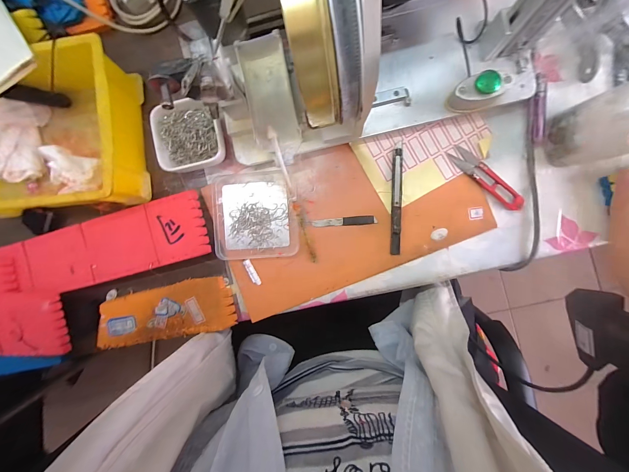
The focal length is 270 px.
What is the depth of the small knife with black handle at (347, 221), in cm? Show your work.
Edges: (309, 224), (376, 219)
Actual span parallel to the image plane ≈ 8.4 cm
Apparent span = sqrt((376 - 309)^2 + (224 - 219)^2) = 67 px
Depth = focal length * actual span / apparent span = 270 * 8.4 / 67 = 33.9 cm
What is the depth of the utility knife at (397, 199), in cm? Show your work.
Edges: (397, 145), (395, 255)
Actual span parallel to the image plane ≈ 13.3 cm
Apparent span = sqrt((397 - 395)^2 + (255 - 145)^2) = 110 px
Depth = focal length * actual span / apparent span = 270 * 13.3 / 110 = 32.6 cm
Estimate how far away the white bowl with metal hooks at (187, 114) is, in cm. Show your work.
Edges: (151, 136), (223, 136)
Actual span parallel to the image plane ≈ 8.9 cm
Apparent span = 223 - 151 = 72 px
Depth = focal length * actual span / apparent span = 270 * 8.9 / 72 = 33.4 cm
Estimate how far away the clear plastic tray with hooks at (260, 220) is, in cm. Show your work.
Edges: (256, 171), (256, 258)
Actual span parallel to the image plane ≈ 10.9 cm
Apparent span = 258 - 171 = 87 px
Depth = focal length * actual span / apparent span = 270 * 10.9 / 87 = 33.8 cm
